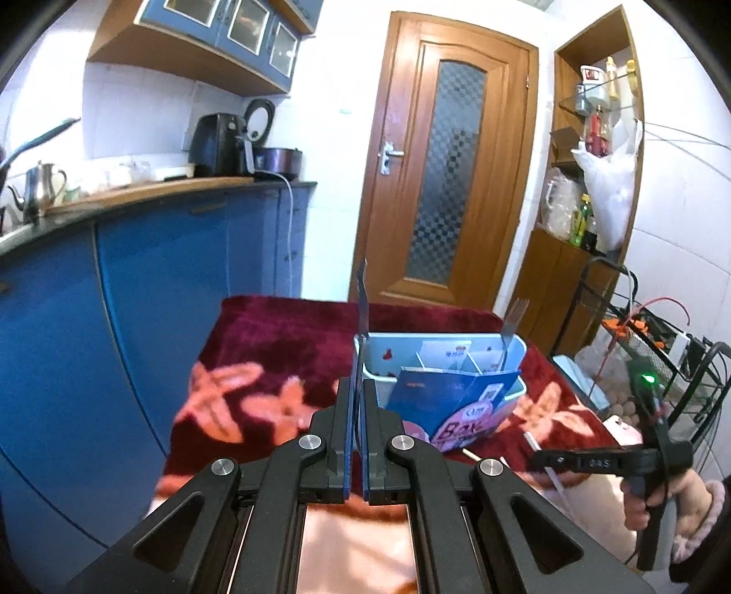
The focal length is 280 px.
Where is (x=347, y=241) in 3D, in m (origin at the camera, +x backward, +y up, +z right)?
(-1.548, 0.396, -0.065)

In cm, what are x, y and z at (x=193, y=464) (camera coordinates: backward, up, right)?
(-20.4, -14.3, -15.6)

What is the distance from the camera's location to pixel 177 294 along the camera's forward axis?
62.0 cm

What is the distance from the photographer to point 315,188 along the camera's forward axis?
4.714 ft

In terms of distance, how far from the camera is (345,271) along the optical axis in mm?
1628

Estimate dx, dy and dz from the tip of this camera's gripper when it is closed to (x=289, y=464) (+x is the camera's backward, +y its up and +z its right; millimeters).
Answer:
(66, -5, -18)

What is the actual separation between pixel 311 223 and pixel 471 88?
47.02 inches

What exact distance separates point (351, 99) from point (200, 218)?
3.618ft

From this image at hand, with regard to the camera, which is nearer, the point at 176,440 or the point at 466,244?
the point at 176,440

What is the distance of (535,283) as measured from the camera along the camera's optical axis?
3.689ft

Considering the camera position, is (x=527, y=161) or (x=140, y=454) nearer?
(x=140, y=454)

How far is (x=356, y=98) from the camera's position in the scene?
1.182m

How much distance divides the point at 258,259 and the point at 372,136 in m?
0.865

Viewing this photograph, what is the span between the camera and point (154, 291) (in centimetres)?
53.2

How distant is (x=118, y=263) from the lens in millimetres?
404

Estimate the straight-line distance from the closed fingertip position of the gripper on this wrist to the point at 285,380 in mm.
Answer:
227

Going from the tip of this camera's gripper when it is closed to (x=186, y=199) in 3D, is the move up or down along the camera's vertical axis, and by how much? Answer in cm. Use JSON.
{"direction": "up", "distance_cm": 31.3}

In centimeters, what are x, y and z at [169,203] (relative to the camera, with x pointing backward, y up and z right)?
(-50.7, 25.1, -43.7)

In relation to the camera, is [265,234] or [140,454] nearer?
[140,454]

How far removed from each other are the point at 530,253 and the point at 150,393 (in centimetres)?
162.1

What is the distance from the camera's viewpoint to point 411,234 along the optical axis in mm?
1454

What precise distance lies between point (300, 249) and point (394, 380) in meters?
1.418

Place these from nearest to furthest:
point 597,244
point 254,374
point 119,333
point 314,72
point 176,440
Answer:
point 176,440
point 254,374
point 119,333
point 597,244
point 314,72

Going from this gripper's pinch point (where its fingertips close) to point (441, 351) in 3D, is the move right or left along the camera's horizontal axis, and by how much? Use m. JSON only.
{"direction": "right", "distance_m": 0.085}

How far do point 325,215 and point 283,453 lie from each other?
1553mm

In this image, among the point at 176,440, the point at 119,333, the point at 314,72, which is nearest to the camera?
the point at 176,440

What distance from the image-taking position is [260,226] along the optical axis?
999 millimetres
